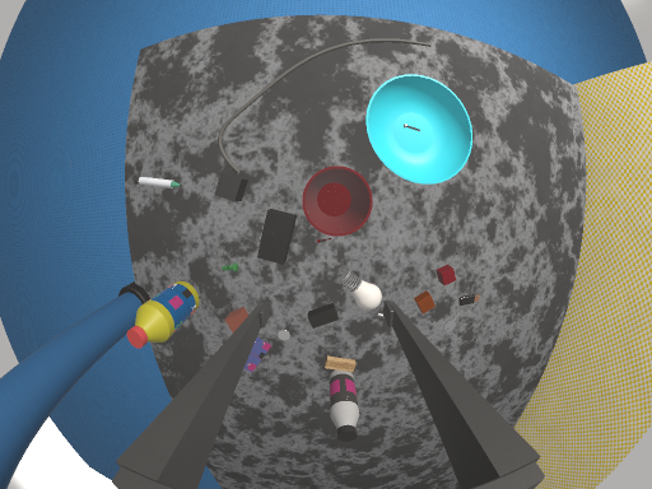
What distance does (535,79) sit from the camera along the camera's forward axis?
0.332 meters

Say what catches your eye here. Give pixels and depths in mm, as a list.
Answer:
- cube [231, 187]: 345 mm
- block [322, 315]: 399 mm
- bowl [427, 115]: 353 mm
- box [276, 236]: 365 mm
- bulb [362, 290]: 376 mm
- cup [338, 200]: 381 mm

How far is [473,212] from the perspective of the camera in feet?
1.279

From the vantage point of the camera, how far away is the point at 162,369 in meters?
0.452

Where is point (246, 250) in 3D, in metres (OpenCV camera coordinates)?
(-0.129, 0.009, 0.398)

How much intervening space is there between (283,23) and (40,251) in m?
2.309

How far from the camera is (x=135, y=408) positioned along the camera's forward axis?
1321 millimetres

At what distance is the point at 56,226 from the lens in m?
1.029

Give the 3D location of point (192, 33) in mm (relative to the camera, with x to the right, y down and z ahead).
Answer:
(-251, -397, 315)

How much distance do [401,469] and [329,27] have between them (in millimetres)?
1107

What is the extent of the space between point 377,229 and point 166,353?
50.3 centimetres

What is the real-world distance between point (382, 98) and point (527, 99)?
1.109 feet

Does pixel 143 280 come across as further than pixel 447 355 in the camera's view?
No

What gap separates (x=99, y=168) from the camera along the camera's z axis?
97.6 centimetres

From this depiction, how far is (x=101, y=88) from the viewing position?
875 mm

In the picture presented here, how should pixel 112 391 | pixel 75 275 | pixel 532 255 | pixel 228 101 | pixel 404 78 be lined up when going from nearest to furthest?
pixel 404 78 < pixel 228 101 < pixel 532 255 < pixel 75 275 < pixel 112 391

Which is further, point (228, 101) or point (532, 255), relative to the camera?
point (532, 255)

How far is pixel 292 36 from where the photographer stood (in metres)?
0.326
